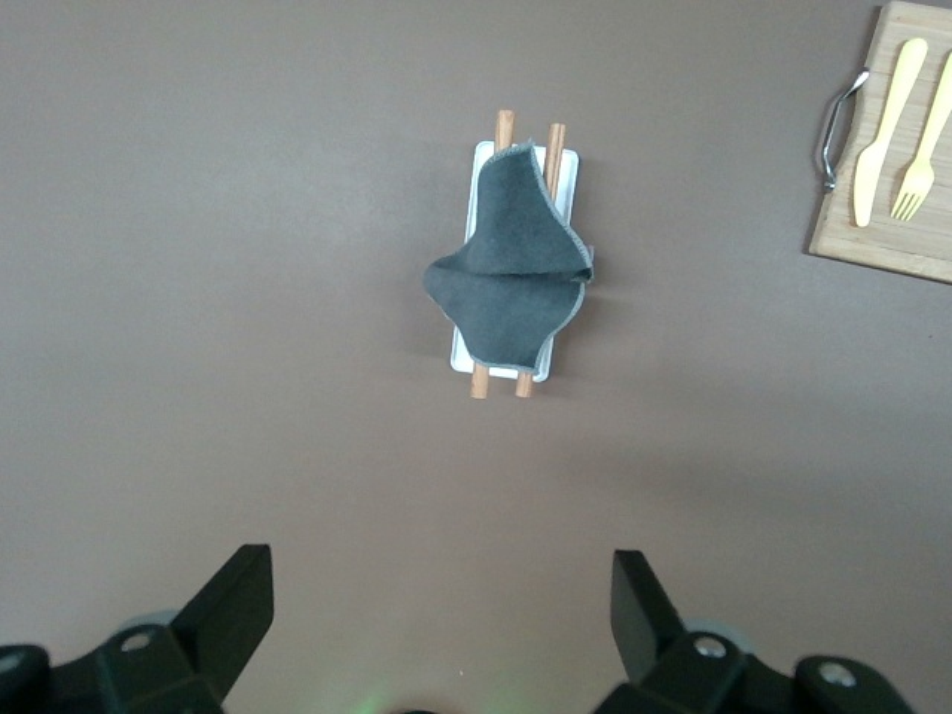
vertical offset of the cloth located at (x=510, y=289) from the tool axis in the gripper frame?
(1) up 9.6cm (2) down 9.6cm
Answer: 1
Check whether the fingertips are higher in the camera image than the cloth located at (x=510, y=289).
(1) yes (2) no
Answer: 2
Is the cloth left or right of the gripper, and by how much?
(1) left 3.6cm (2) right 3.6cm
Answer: 2
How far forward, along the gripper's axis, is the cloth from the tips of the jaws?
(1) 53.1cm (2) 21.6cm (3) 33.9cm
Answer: 3
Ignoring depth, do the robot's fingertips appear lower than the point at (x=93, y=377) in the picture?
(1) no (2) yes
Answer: 2
